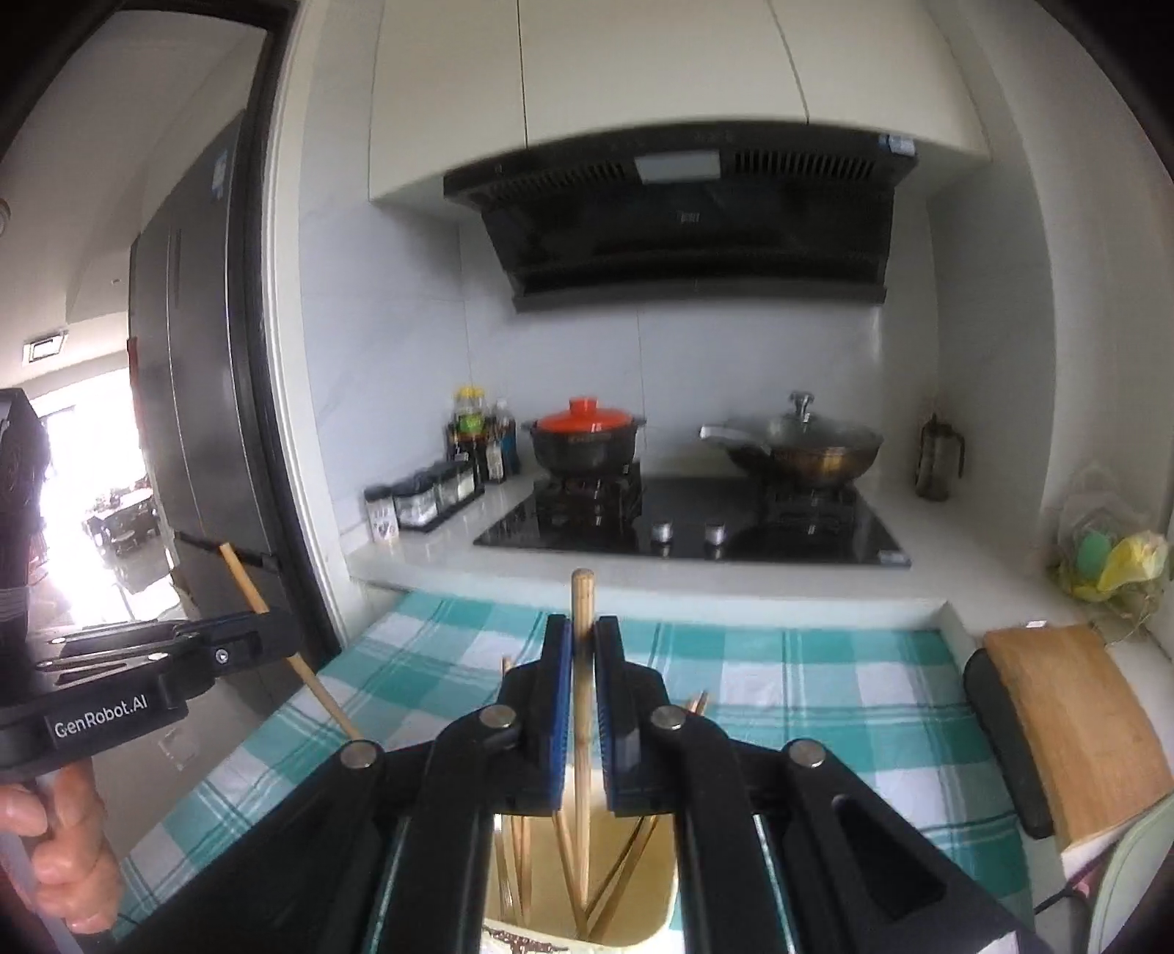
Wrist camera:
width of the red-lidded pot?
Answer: 20.5 centimetres
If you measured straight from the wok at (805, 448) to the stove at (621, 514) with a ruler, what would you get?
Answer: 36.9 centimetres
